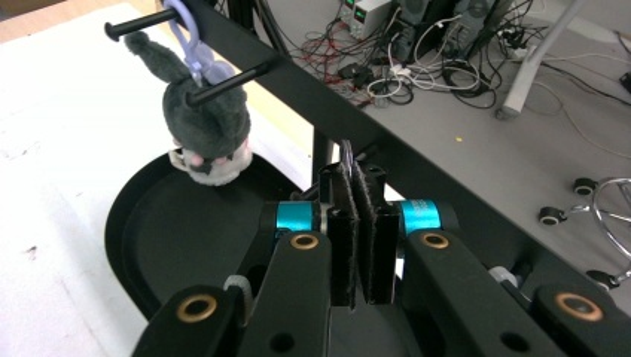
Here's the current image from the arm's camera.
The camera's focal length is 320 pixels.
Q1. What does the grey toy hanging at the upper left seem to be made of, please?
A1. It seems to be made of soft, fuzzy plush fabric.

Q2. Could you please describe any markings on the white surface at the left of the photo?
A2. The white surface is mostly plain, with a few small dark specks and faint smudges.

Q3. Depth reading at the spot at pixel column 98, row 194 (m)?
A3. Approximately 0.308 m.

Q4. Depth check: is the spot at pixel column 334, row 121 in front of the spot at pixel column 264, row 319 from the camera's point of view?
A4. No

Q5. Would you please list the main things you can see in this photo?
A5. I can see a grey plush toy, a black rack with pegs, a round-edged black tray, a white surface, a black gripper with teal parts, tangled cables and some wheeled chrome furniture legs.

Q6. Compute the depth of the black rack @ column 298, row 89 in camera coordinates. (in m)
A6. Somewhere near 0.143 m.

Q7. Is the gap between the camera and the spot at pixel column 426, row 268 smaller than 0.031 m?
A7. No

